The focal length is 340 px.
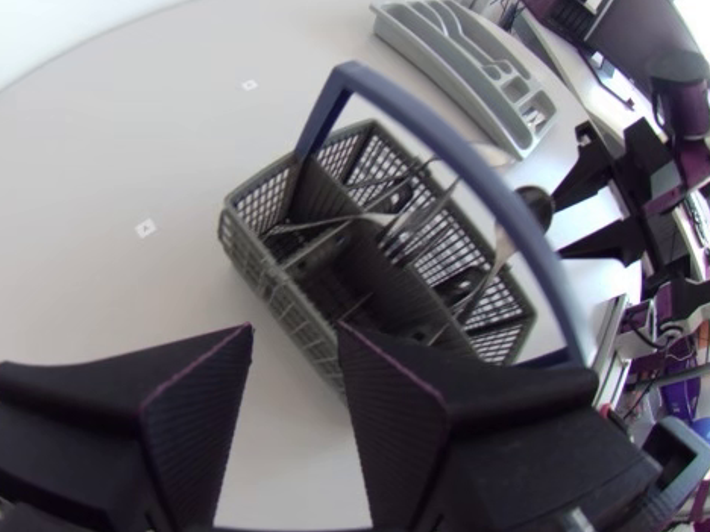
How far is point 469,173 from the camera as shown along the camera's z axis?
0.472ft

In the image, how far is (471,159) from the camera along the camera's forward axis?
0.475 feet

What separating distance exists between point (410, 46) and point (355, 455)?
572 millimetres

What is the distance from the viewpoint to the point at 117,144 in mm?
303

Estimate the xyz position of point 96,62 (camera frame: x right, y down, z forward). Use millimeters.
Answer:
(-359, -292, 323)

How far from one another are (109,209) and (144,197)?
0.133 feet

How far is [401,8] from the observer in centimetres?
49.6

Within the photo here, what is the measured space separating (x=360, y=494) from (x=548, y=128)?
0.646 metres

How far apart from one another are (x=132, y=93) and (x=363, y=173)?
1.034 ft

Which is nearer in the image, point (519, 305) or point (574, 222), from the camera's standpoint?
point (519, 305)

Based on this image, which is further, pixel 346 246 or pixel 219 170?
pixel 219 170

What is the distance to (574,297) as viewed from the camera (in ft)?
0.477

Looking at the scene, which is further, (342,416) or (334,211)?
(342,416)

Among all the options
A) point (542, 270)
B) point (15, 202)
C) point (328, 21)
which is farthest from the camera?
point (328, 21)

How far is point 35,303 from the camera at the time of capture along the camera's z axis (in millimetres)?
225

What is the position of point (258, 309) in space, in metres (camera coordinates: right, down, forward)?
(-0.087, 0.041, 0.304)

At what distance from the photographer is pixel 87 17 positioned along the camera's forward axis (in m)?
0.299

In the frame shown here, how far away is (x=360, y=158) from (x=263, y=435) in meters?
0.264

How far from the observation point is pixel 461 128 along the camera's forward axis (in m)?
0.487

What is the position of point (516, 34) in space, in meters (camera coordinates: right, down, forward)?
(0.725, -0.921, 1.076)

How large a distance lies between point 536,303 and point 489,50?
544 mm

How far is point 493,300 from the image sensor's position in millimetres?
285

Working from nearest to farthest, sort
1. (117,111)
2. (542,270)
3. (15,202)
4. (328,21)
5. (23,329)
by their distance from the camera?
(542,270)
(23,329)
(15,202)
(117,111)
(328,21)
